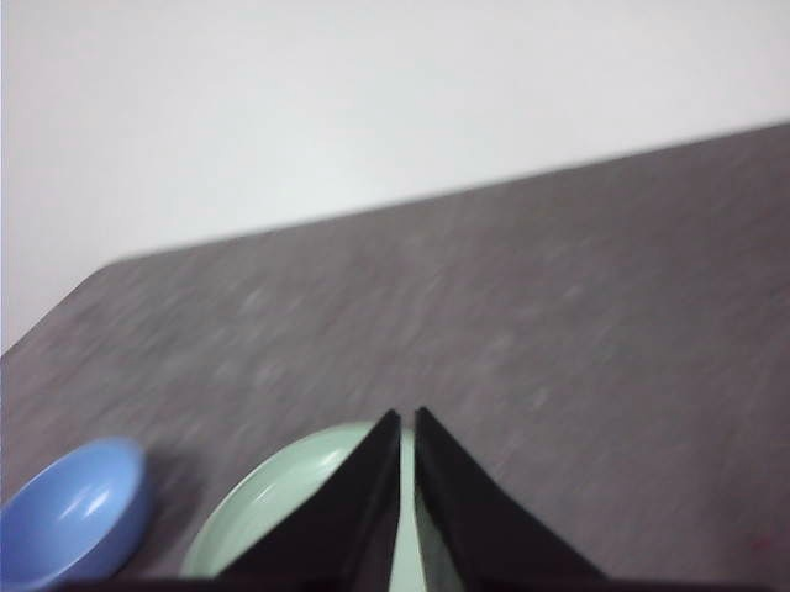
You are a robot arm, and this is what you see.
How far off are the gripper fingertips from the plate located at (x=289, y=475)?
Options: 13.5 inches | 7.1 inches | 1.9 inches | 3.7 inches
13.5 inches
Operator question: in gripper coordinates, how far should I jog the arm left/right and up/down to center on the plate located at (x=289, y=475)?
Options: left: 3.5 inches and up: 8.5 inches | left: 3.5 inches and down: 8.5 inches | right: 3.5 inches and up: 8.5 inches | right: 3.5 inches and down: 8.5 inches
left: 3.5 inches and down: 8.5 inches
